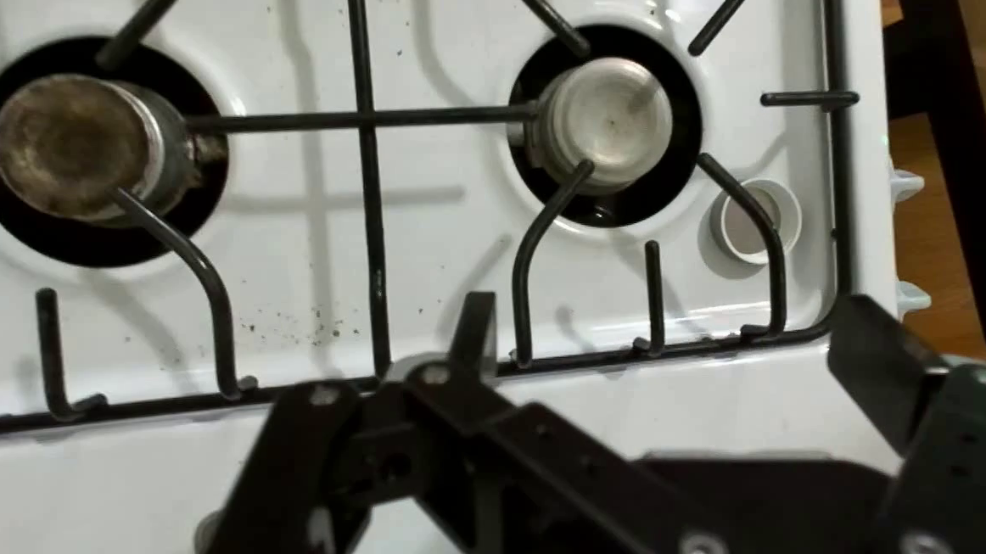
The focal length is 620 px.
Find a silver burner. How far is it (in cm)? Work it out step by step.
Position in the image: (611, 122)
Opposite edges: (560, 182), (644, 67)
Size in the image = sqrt((644 - 560)^2 + (182 - 67)^2) = 142 px
True size: about 6.9 cm
Depth = focal length * true size / size in the image = 620 * 6.9 / 142 = 30.1 cm
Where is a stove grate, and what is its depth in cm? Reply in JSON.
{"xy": [371, 198], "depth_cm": 29.9}
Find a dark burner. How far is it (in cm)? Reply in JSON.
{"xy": [72, 147], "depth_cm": 26.2}
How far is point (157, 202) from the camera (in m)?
0.275
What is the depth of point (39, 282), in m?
0.277
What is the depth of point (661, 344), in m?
0.305
